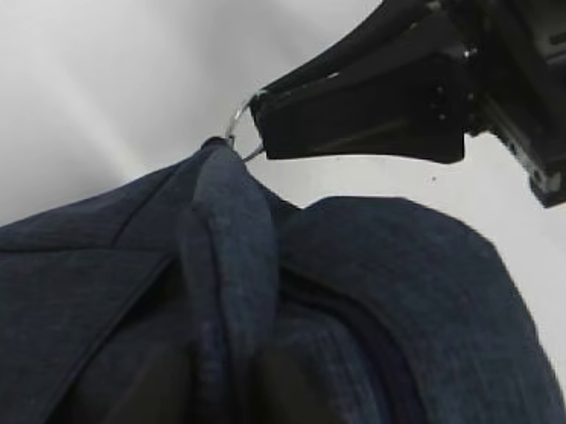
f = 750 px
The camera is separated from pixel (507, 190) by 464 millimetres.
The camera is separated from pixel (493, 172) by 466 millimetres.
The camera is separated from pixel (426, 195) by 446 millimetres.
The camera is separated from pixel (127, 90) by 410 millimetres.
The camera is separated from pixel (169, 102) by 415 millimetres.
